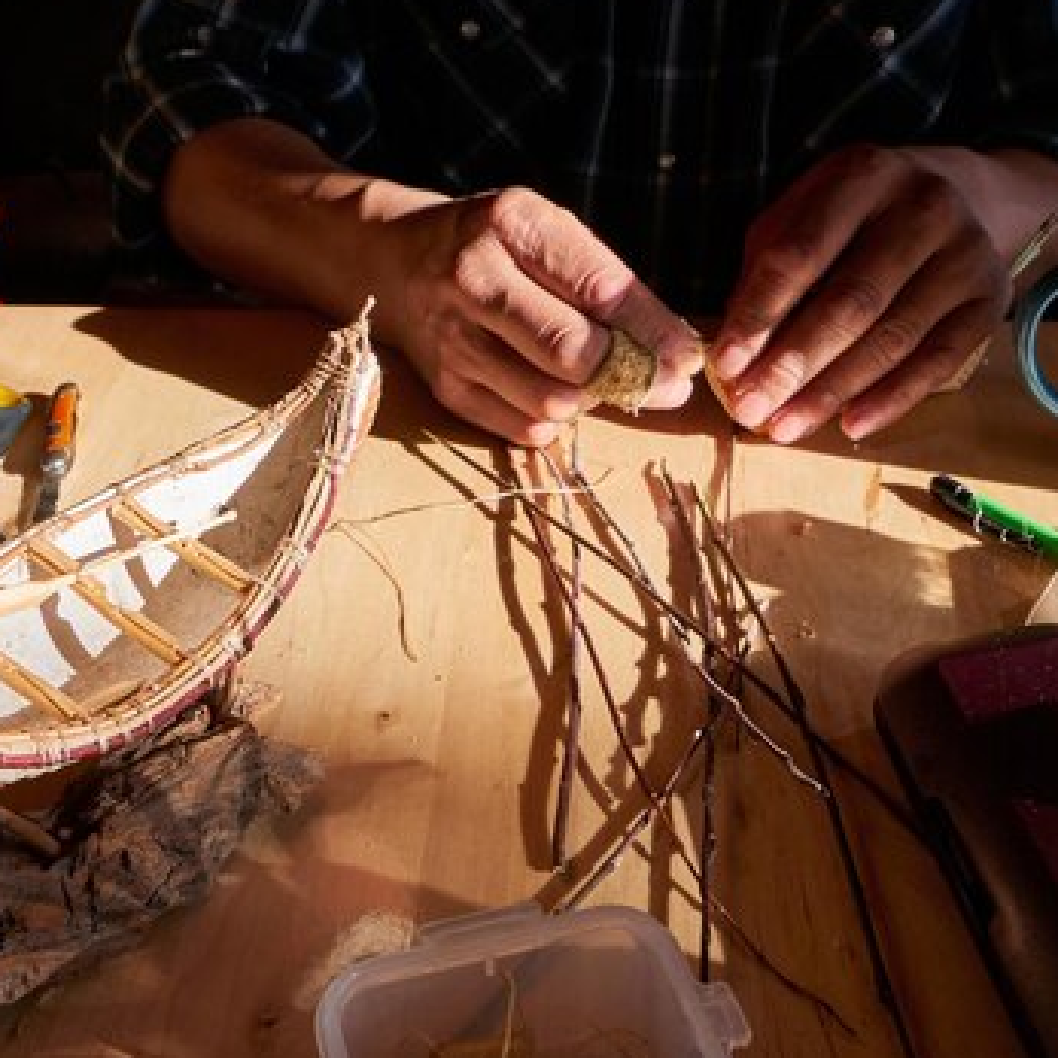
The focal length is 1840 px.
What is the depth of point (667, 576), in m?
0.56
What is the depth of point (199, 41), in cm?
73.0
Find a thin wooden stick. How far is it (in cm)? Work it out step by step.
Position in the image: (570, 676)
Endpoints: (563, 867), (573, 430)
Span in the image = √((573 - 563)² + (867 - 430)²) = 437 px
True span ≈ 11.9 cm
Depth = focal length × true span / span in the image = 1840 × 11.9 / 437 = 50.1 cm
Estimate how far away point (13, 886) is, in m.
0.44
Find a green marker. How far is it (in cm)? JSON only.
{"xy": [1007, 521], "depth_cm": 57.4}
